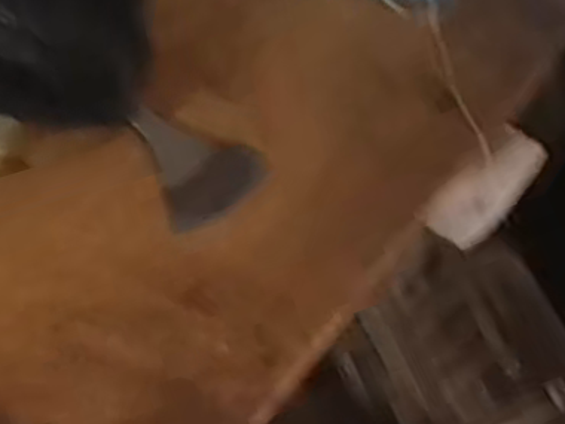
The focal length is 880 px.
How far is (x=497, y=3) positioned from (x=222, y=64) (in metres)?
0.232

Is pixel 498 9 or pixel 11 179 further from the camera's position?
pixel 498 9

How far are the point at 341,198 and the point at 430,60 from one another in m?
0.152

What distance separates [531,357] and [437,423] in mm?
228

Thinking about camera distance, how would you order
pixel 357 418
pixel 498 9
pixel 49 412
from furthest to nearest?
pixel 357 418
pixel 498 9
pixel 49 412

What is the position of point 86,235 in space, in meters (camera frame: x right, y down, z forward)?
(-0.123, 0.015, 0.544)

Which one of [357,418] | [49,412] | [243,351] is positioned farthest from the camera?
[357,418]

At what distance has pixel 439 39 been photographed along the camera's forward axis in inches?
27.96

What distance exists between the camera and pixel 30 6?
0.530m

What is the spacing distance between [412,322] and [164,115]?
2.438 feet

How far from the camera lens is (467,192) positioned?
690 mm

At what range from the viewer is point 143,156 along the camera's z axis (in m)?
0.585

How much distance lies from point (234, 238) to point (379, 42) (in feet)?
0.709

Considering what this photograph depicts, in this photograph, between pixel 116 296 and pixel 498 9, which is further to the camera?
pixel 498 9

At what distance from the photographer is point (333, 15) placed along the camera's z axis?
0.701 m

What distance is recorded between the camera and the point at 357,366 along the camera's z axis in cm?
141.9

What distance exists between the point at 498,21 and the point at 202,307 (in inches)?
14.04

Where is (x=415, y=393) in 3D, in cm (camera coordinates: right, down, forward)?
(17.3, 25.0, 128.8)

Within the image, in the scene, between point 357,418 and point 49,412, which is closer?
point 49,412

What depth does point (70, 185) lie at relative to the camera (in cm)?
56.2

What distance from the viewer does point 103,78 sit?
1.886 ft

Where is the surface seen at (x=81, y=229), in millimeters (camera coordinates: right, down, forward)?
(-127, 11, 545)

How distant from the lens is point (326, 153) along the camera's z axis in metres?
0.629
